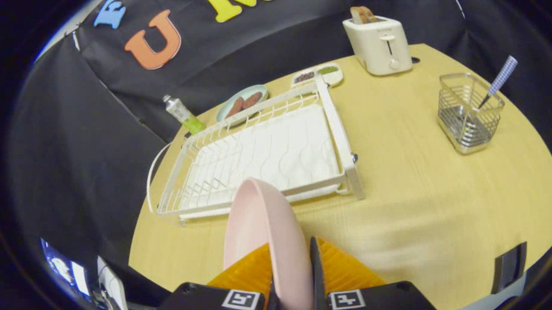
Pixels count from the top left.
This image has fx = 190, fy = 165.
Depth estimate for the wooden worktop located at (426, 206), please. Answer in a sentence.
The camera sees the wooden worktop located at (426, 206) at a depth of 7.6 inches.
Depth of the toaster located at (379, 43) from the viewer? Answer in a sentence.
Relative to the camera, the toaster located at (379, 43) sits at a depth of 12.7 inches.
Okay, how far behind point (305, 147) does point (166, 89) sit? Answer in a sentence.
From the viewpoint, point (166, 89) is farther than point (305, 147) by approximately 16.6 inches.
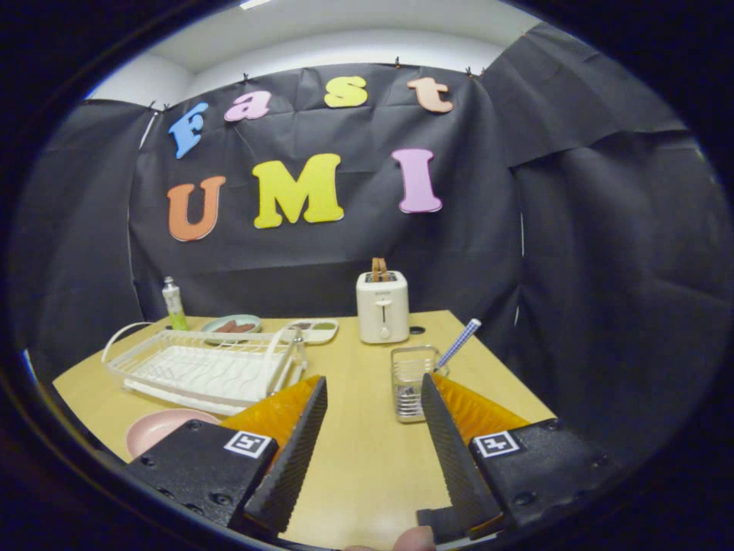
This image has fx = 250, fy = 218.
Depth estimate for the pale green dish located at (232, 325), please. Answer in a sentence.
The camera sees the pale green dish located at (232, 325) at a depth of 28.0 inches.
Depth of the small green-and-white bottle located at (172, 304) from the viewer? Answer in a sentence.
Relative to the camera, the small green-and-white bottle located at (172, 304) sits at a depth of 23.3 inches.
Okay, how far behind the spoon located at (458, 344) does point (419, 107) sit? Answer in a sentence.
From the viewpoint, point (419, 107) is farther than the spoon located at (458, 344) by approximately 21.4 inches.
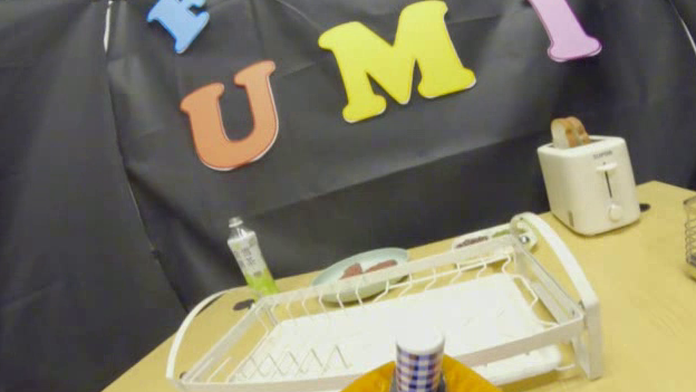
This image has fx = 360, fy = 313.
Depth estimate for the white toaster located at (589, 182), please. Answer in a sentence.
The camera sees the white toaster located at (589, 182) at a depth of 18.7 inches.
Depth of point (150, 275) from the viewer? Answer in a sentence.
Relative to the camera, point (150, 275) sits at a depth of 37.1 inches.
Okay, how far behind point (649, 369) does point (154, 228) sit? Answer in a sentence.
From the viewpoint, point (154, 228) is farther than point (649, 369) by approximately 31.6 inches.
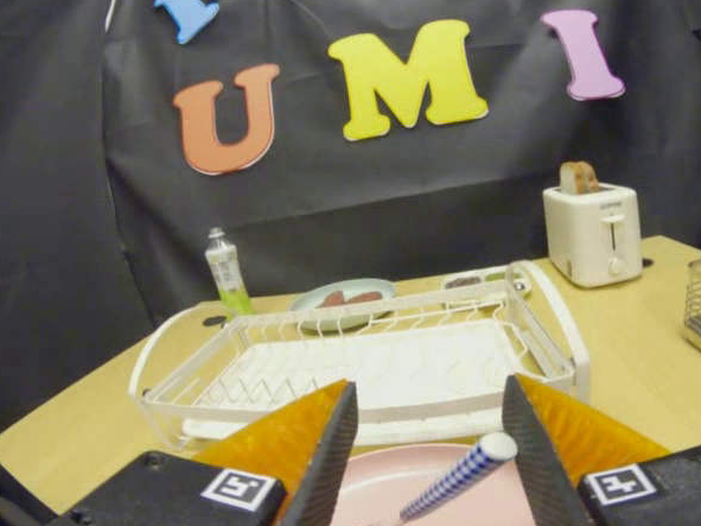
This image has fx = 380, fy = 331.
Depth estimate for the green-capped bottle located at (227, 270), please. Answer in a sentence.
The camera sees the green-capped bottle located at (227, 270) at a depth of 26.2 inches.
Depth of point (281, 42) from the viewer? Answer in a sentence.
Relative to the camera, point (281, 42) sits at a depth of 32.1 inches.
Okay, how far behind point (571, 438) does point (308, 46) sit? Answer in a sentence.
From the viewpoint, point (308, 46) is farther than point (571, 438) by approximately 28.6 inches.
